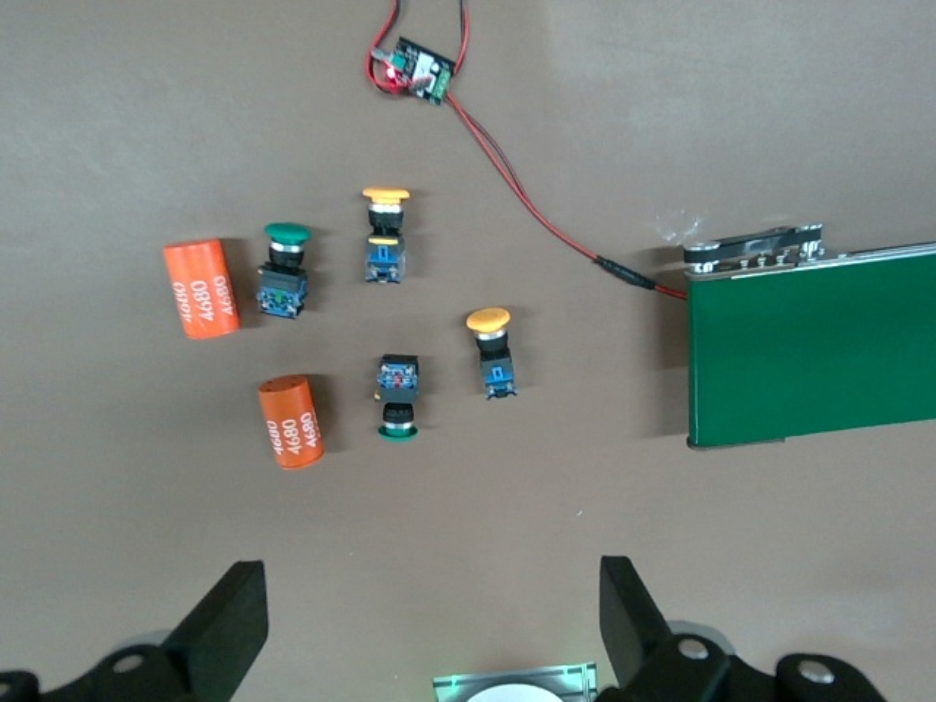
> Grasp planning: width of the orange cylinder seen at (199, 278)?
46 millimetres
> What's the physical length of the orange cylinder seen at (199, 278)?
82 millimetres
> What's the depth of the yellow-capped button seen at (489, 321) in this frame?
497 millimetres
